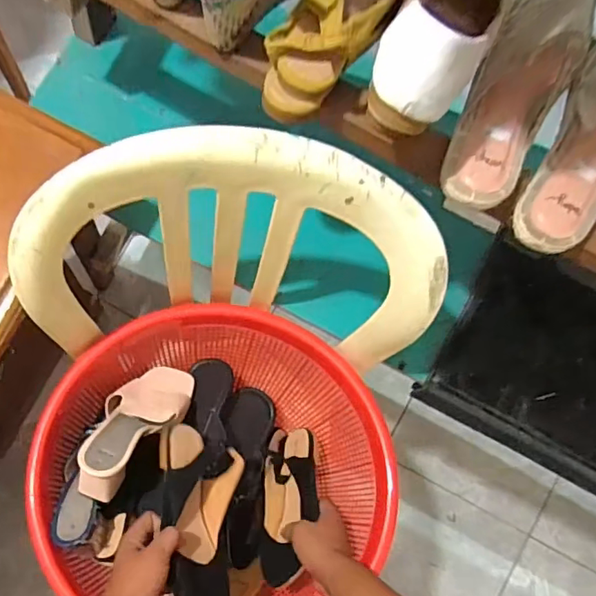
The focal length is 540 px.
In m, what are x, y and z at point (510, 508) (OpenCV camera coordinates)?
(0.493, 0.511, 1.304)

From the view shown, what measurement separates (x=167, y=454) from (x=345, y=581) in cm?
24.9

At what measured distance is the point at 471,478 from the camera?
1.313m

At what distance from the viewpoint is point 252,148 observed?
1.697 feet

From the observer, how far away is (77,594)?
0.536m

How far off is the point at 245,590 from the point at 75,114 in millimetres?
693

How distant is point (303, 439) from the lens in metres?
0.746

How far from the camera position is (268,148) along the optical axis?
1.708 ft

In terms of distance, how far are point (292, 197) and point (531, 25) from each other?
268mm

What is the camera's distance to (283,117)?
55.6 centimetres

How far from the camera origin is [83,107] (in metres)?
0.772

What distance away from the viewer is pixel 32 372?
92.8 centimetres

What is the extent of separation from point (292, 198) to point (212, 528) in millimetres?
372

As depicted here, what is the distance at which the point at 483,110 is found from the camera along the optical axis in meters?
0.587

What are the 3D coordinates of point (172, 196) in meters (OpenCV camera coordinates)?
(-0.127, -0.092, 0.537)

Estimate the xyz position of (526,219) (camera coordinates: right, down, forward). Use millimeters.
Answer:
(200, -61, 567)
